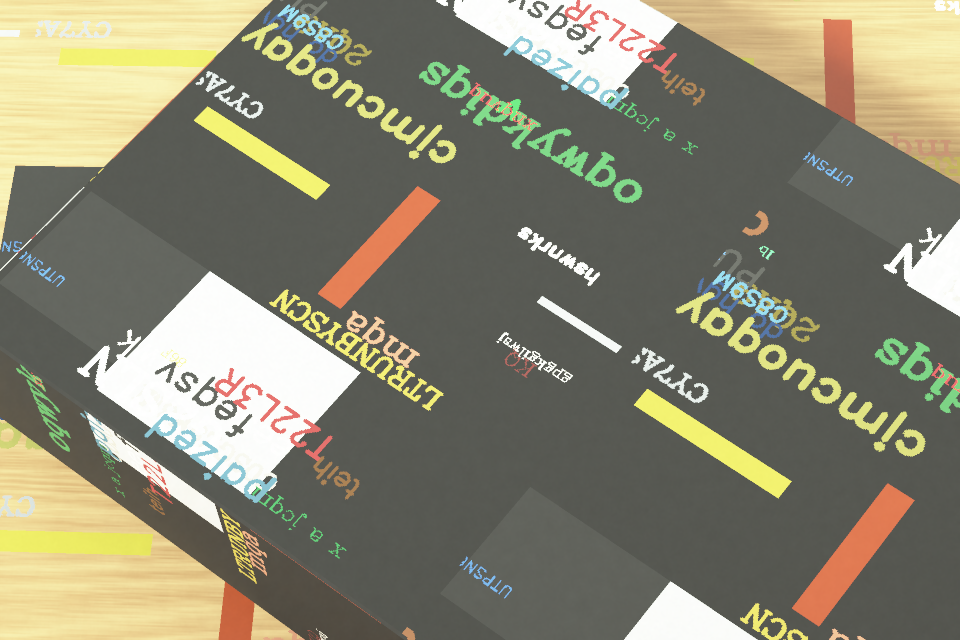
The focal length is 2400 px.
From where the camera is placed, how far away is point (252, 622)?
25.77 inches

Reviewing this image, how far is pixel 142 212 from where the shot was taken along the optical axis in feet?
2.151

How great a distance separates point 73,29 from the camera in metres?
0.762

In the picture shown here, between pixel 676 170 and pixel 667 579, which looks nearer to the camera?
pixel 667 579

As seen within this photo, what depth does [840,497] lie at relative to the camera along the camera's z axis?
0.603m

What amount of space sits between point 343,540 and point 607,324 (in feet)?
0.300

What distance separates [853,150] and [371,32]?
5.53 inches

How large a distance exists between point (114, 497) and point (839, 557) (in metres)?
0.207

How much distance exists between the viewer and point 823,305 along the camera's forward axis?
0.631 meters

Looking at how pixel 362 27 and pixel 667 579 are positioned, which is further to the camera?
pixel 362 27

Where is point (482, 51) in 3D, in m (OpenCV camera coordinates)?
(0.001, -0.076, 0.679)

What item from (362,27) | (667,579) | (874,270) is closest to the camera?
(667,579)

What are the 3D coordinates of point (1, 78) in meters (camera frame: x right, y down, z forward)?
(-0.150, -0.076, 0.753)

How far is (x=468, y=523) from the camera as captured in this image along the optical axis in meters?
0.603

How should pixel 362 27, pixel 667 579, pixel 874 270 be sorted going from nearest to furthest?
1. pixel 667 579
2. pixel 874 270
3. pixel 362 27

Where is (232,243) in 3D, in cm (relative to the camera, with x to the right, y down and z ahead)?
(-6.7, -2.1, 64.9)

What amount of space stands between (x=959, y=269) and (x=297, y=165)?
0.181m

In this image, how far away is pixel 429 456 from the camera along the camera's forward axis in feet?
2.013

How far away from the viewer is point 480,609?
1.940 feet

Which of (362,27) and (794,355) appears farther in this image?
(362,27)

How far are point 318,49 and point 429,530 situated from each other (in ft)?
0.510

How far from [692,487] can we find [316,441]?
0.318 ft

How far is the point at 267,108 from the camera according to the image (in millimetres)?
672
